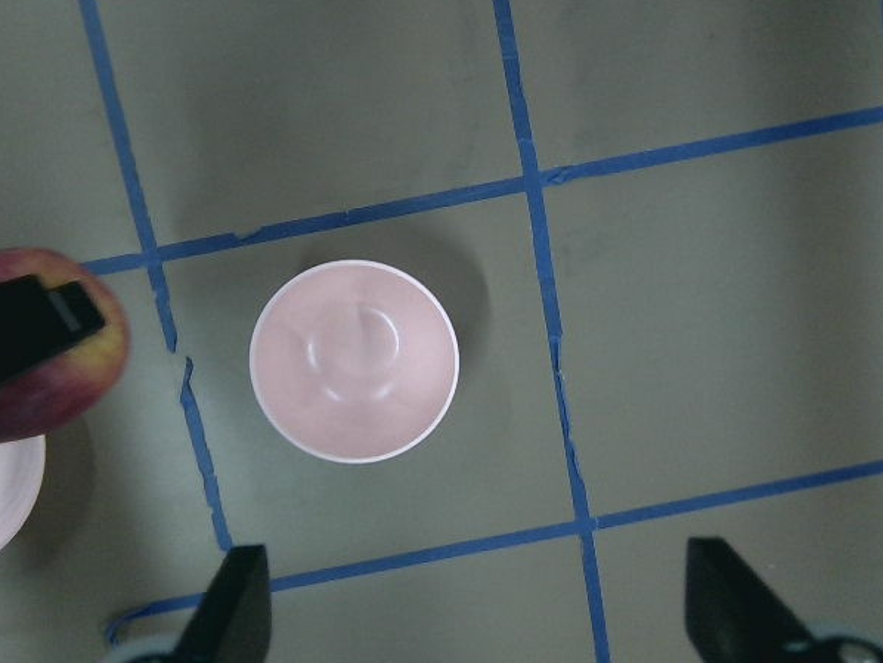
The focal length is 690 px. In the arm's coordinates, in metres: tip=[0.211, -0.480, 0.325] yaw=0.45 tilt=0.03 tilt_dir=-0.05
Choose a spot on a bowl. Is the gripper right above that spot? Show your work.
Bowl: pixel (355, 346)
Where the gripper would land: (431, 342)
Error right in the picture ~ -0.053 m
Error up in the picture ~ -0.004 m
Picture right, in the arm's axes = (cos(yaw), sin(yaw)) = (cos(0.45), sin(0.45)) = (0.900, 0.435)
Picture up, in the arm's axes = (-sin(yaw), cos(yaw)) = (-0.435, 0.900)
Move = error right * picture right + error up * picture up = -0.053 * (0.900, 0.435) + (-0.004) * (-0.435, 0.900) = (-0.046, -0.027) m
New position = tip + move = (0.211, -0.480) + (-0.046, -0.027) = (0.165, -0.507) m
Length of the move = sqrt((-0.046)**2 + (-0.027)**2) = 0.053 m
Lined up (within 0.02 m)? 0.053 >= 0.02, so no
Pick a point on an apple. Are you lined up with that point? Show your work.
Apple: pixel (37, 403)
Where the gripper would land: (431, 342)
Error right in the picture ~ -0.176 m
Error up in the picture ~ 0.006 m, after correcting for the viewing angle (in raw pixels, the point is below the landing spot)
Picture right, in the arm's axes = (cos(yaw), sin(yaw)) = (cos(0.45), sin(0.45)) = (0.900, 0.435)
Picture up, in the arm's axes = (-sin(yaw), cos(yaw)) = (-0.435, 0.900)
Move = error right * picture right + error up * picture up = -0.176 * (0.900, 0.435) + 0.006 * (-0.435, 0.900) = (-0.161, -0.071) m
New position = tip + move = (0.211, -0.480) + (-0.161, -0.071) = (0.050, -0.551) m
Length of the move = sqrt((-0.161)**2 + (-0.071)**2) = 0.176 m
Lined up (within 0.02 m)? 0.176 >= 0.02, so no
